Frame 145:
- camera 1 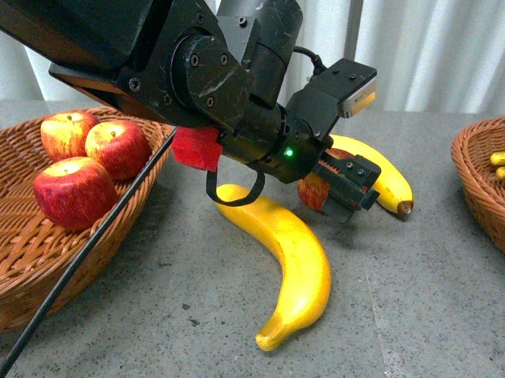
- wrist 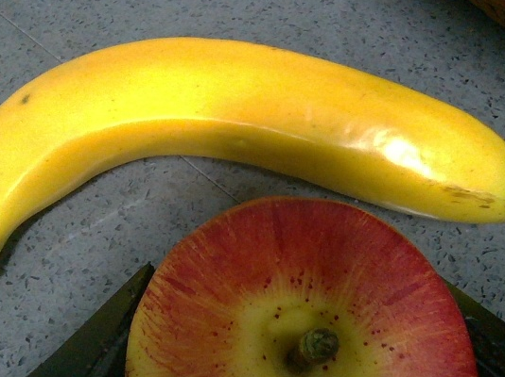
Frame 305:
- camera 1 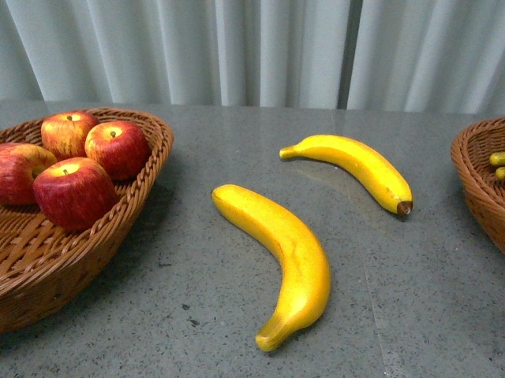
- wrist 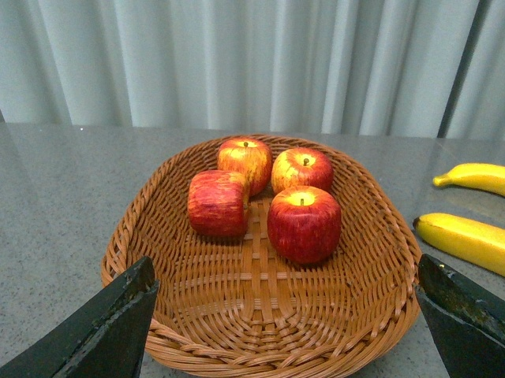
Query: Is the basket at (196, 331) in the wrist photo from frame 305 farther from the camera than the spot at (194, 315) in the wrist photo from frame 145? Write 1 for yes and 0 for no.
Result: 1
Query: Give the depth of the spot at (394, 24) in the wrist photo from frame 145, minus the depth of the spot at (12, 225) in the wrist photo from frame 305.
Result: -19.4cm
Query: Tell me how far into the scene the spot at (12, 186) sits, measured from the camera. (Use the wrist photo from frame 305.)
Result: ~44.9cm
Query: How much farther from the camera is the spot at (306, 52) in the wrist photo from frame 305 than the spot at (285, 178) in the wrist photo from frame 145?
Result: 47.6cm
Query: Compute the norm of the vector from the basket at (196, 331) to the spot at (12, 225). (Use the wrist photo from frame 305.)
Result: ~28.4cm
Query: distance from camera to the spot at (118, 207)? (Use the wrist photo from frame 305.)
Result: ~40.3cm
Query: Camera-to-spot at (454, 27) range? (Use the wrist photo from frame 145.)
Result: ~17.0cm
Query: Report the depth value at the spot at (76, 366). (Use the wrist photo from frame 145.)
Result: ~6.0cm
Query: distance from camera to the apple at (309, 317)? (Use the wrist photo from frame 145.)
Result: ~6.5cm
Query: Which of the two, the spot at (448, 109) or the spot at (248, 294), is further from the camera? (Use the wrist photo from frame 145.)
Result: the spot at (448, 109)
